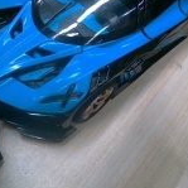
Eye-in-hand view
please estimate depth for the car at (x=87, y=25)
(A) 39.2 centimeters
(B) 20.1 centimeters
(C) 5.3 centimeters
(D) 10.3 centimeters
D
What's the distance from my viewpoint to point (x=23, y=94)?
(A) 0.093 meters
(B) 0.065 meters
A
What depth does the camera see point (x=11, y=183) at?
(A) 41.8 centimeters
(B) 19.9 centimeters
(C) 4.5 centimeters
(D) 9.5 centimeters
D
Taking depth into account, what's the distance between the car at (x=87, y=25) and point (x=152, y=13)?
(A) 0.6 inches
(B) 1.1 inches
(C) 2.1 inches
B
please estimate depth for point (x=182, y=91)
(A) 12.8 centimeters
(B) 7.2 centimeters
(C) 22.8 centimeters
A
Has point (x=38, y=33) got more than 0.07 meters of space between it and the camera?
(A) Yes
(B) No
A
